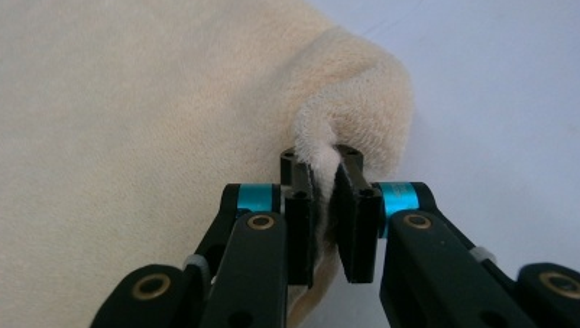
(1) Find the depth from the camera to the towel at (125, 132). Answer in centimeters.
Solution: 13.8 centimeters.
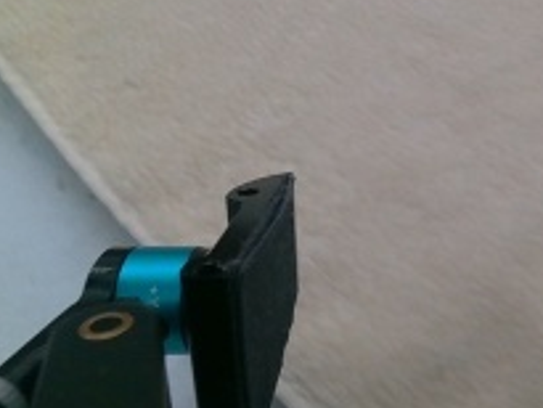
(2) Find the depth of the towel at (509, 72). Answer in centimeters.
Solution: 20.0 centimeters.
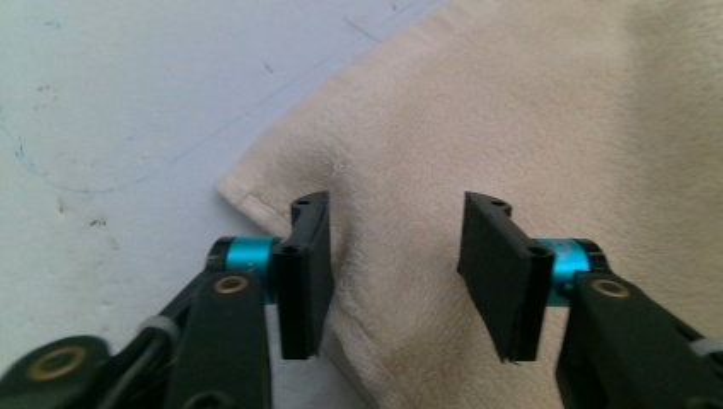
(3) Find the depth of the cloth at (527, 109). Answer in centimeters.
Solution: 15.3 centimeters.
